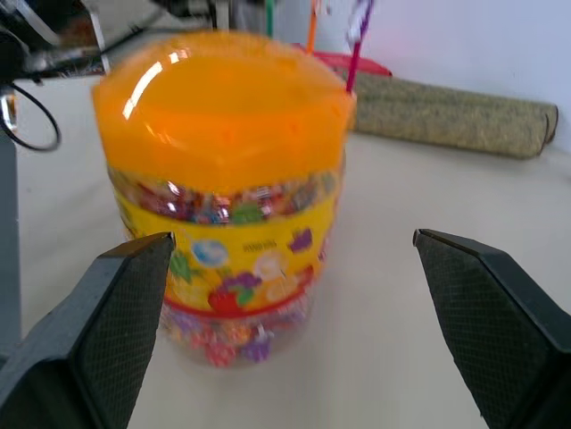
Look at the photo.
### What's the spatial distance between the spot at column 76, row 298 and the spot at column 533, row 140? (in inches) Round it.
It's about 23in.

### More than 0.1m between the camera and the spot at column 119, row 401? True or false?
false

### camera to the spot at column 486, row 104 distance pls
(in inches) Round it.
It's roughly 20in from the lens.

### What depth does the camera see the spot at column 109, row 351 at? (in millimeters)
I'd estimate 62mm.

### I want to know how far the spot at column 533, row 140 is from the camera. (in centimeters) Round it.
Approximately 49cm.

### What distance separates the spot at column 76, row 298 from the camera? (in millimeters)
About 64mm from the camera.

